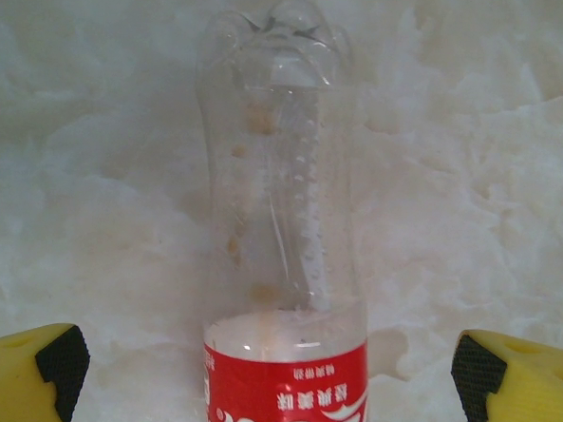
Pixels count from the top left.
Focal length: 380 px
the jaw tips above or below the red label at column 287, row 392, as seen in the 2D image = above
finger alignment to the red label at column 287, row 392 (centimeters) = 0.6 right, 2.9 down
